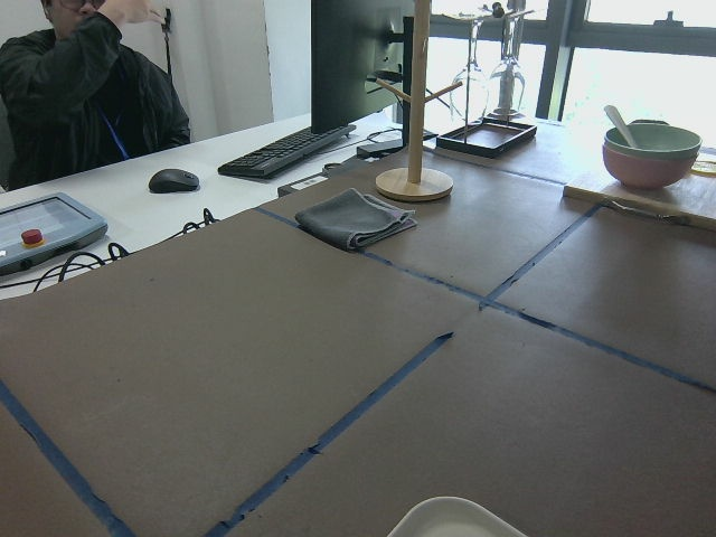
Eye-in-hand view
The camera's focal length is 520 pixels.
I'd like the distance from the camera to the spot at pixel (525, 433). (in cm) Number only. 40.1
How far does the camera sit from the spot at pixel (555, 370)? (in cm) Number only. 46.4
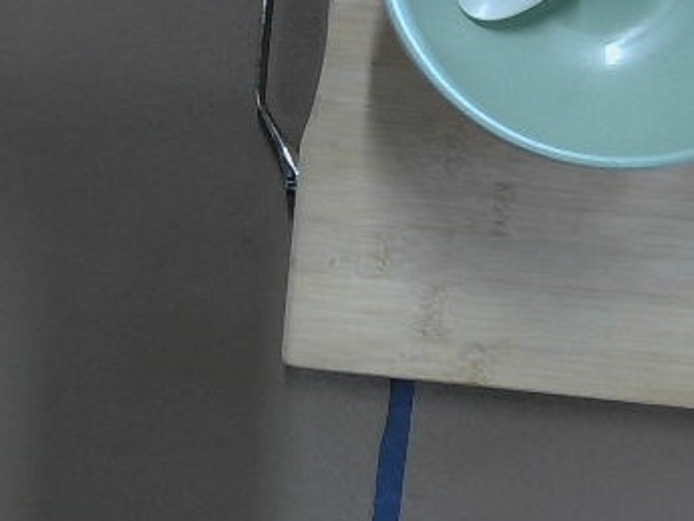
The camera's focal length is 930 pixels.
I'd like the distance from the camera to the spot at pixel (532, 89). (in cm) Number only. 27.8
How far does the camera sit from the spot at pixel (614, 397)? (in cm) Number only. 32.7
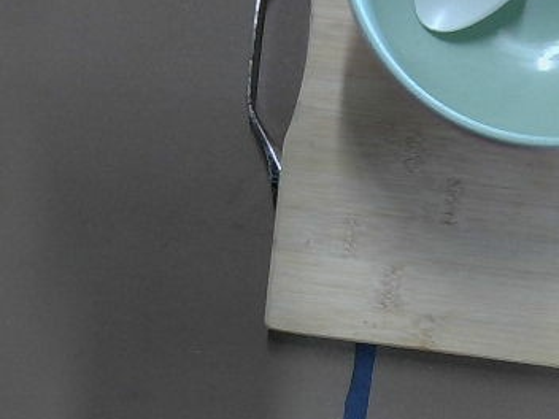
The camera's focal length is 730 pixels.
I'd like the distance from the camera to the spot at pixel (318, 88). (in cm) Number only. 30.4
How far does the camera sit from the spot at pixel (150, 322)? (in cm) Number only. 32.5
